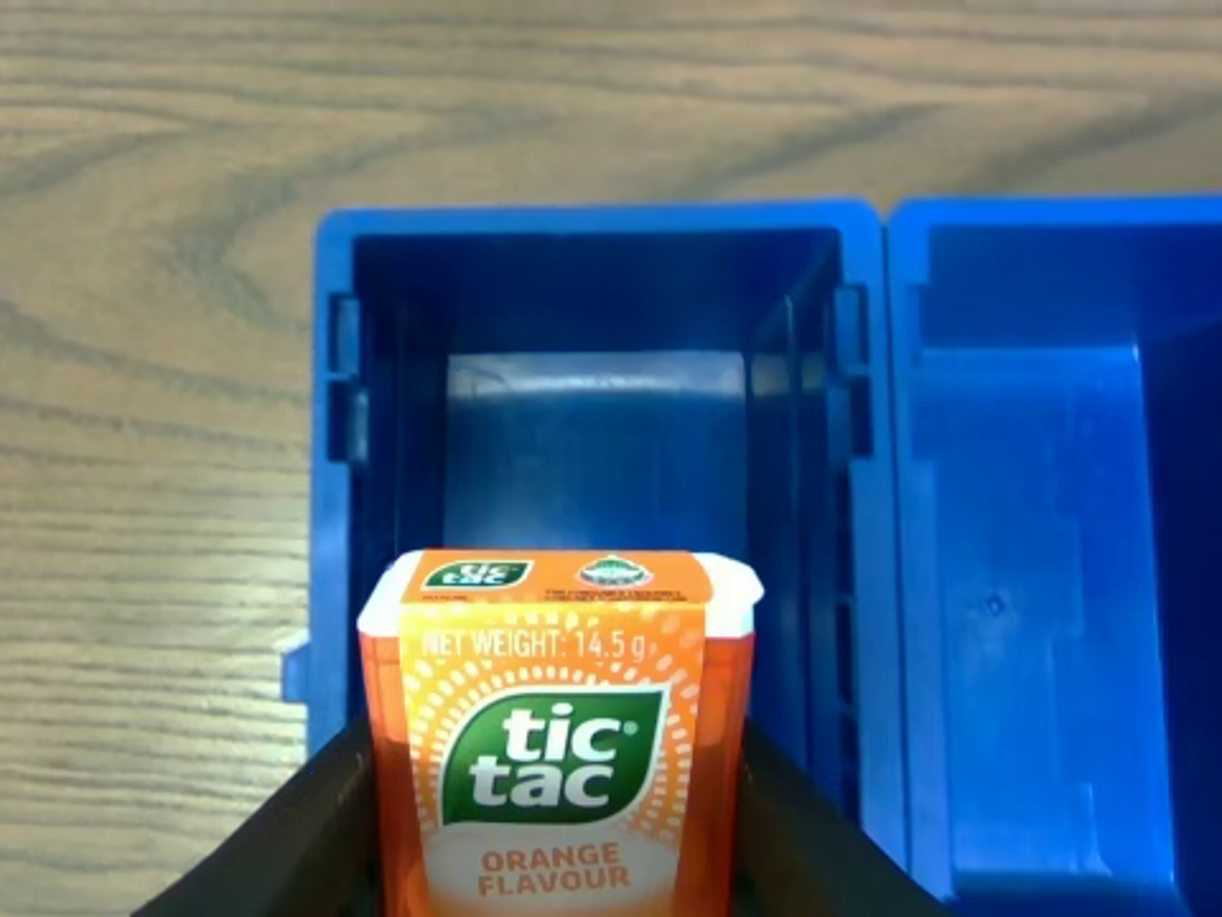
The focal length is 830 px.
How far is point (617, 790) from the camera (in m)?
0.08
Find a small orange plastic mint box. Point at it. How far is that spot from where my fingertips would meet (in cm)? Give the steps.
Where the fingertips would meet: at (542, 766), depth: about 9.6 cm
Small orange plastic mint box: at (553, 658), depth: about 7.7 cm
Ahead = object depth - fingertip depth = 7.7 - 9.6 = -1.9 cm
Right of the fingertips: about 0.1 cm
Down from the fingertips: about -1.7 cm
Total distance = sqrt(ahead^2 + right^2 + down^2) = sqrt((-1.9)^2 + 0.1^2 + (-1.7)^2) = 2.6 cm
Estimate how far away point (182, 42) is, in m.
0.24
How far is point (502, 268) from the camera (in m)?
0.16
